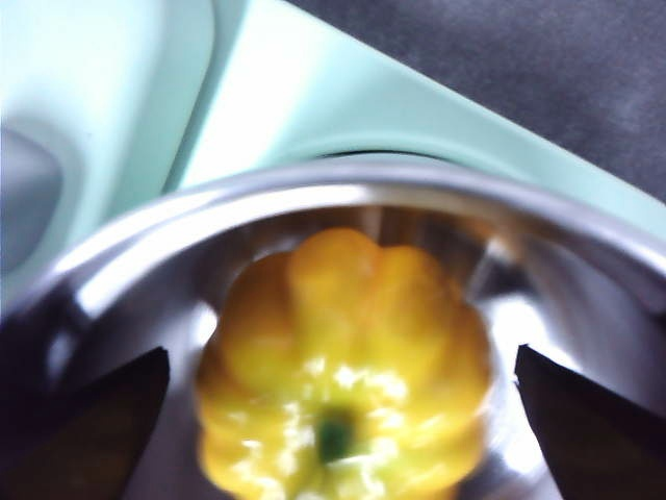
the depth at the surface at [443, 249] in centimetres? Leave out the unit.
13.7
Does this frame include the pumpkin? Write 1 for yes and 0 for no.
1
